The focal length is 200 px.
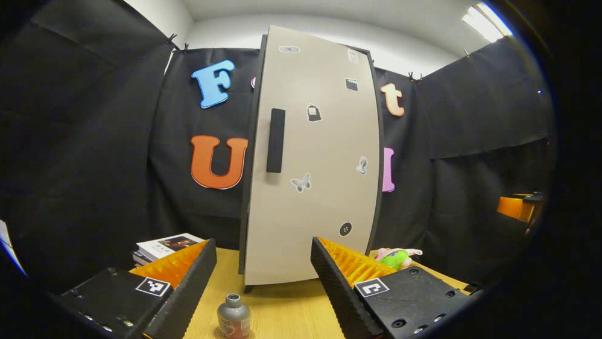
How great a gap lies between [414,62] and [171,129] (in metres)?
1.827

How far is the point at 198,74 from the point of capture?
877 millimetres

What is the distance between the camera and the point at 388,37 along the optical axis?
3.774 feet

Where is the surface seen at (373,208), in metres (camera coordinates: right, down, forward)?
(0.199, 0.120, 0.488)

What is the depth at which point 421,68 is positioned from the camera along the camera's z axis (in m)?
1.147

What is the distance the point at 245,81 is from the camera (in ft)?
3.092

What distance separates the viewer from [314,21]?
3.882ft

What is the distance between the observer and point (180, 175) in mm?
814

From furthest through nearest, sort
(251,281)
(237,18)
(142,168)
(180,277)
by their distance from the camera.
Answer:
1. (237,18)
2. (142,168)
3. (251,281)
4. (180,277)

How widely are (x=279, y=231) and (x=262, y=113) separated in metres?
0.278

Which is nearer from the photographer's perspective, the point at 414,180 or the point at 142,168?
the point at 142,168

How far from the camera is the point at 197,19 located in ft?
3.784

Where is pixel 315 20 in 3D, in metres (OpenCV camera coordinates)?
(0.197, -1.433, 1.183)

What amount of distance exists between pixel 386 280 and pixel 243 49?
134.5 centimetres

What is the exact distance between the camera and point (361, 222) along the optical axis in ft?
1.545

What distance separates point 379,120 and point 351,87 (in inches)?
5.10

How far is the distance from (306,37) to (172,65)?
0.962m

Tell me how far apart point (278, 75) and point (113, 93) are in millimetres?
811

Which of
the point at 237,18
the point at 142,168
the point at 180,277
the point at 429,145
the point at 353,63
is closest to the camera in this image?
the point at 180,277

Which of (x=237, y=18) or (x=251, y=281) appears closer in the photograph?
(x=251, y=281)

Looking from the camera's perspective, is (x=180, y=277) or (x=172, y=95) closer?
(x=180, y=277)

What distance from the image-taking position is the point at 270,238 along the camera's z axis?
376 millimetres

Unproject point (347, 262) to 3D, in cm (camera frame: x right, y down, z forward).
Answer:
(3.4, 7.1, 11.4)
